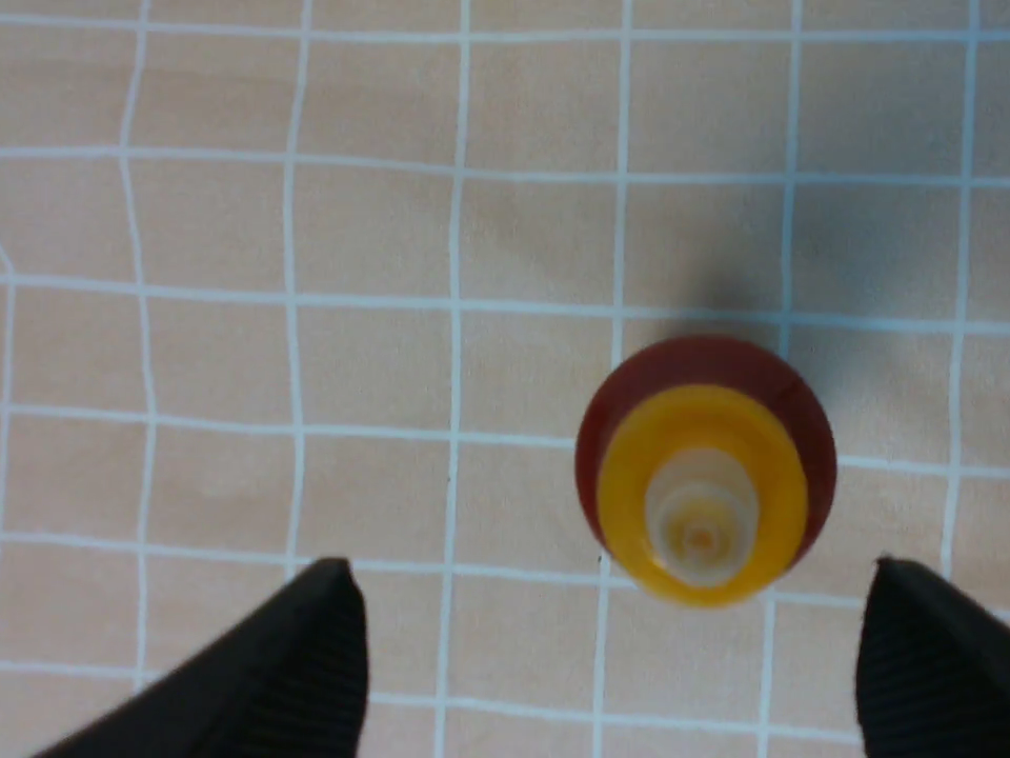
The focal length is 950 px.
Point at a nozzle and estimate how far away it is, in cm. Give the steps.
Position in the image: (703, 495)
Endpoints: (698, 450), (704, 587)
Span in pixels = sqrt((704 - 698)^2 + (587 - 450)^2) = 137 px
Physical span ≈ 1.9 cm
Distance from the camera = focal length * physical span / span in pixels = 950 * 1.9 / 137 = 13.2 cm
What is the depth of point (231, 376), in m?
0.294
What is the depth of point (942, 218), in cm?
26.8
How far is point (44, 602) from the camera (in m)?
0.300
